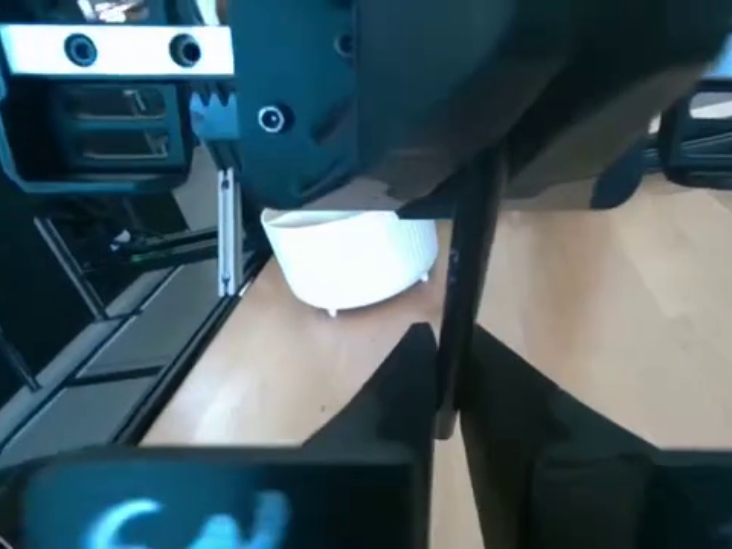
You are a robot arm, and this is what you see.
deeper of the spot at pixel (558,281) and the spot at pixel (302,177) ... The spot at pixel (558,281)
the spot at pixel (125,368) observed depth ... 18.9 inches
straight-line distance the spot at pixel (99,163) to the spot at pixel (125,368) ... 16.4 inches
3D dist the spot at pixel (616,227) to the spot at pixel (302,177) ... 17.2 inches
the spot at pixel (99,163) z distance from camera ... 4.5 inches
